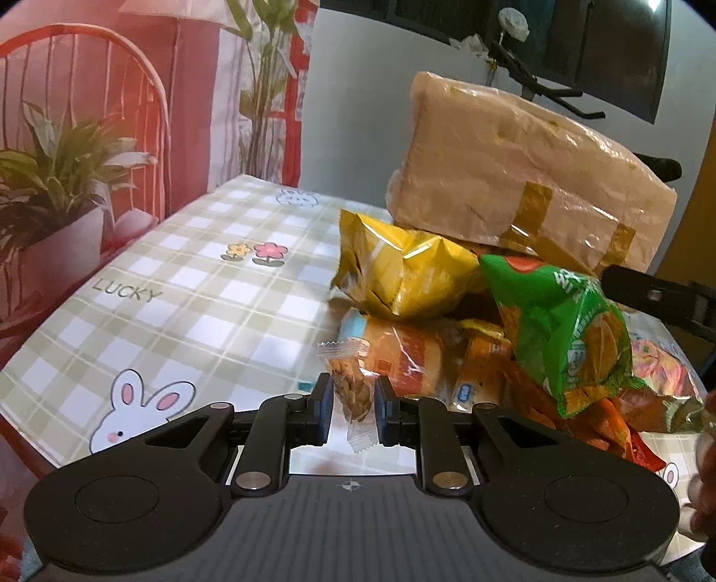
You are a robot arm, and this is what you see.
Is the yellow snack bag at (x=398, y=273) small enough across to fit a 10 centimetres opening? True or false?
=> True
How much is the distance from the green bag at (x=568, y=334) to the yellow snack bag at (x=398, y=273), in centimetres? A rough figure will do. Use a full sentence.
=> The distance from the green bag at (x=568, y=334) to the yellow snack bag at (x=398, y=273) is 13 centimetres.
Of the yellow snack bag at (x=398, y=273) and the green bag at (x=568, y=334), which has the smaller depth? Use a full sentence.
=> In this photo, of the yellow snack bag at (x=398, y=273) and the green bag at (x=568, y=334), the one closer to the camera is the green bag.
If you measured the yellow snack bag at (x=398, y=273) with a tape, what would you get along its longest side, in centimetres? A rough figure will do. Use a full sentence.
=> Physically, the yellow snack bag at (x=398, y=273) is about 11 centimetres in length.
